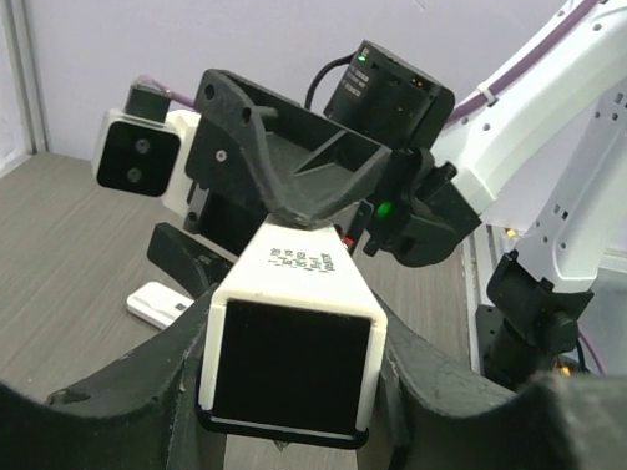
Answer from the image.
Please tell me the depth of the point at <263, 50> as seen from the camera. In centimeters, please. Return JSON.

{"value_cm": 76.5}

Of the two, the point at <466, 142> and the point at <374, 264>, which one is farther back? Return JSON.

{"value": "point at <374, 264>"}

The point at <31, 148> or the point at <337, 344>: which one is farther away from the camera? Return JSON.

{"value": "point at <31, 148>"}

